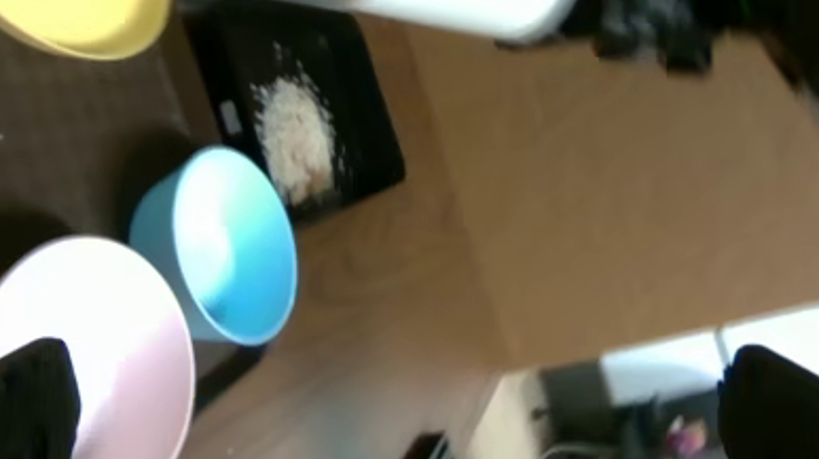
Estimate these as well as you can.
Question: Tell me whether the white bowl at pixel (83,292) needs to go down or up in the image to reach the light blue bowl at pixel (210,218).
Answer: up

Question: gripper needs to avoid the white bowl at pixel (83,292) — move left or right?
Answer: right

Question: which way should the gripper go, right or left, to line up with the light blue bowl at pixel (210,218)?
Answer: left

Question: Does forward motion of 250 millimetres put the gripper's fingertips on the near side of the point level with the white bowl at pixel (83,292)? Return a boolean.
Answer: false

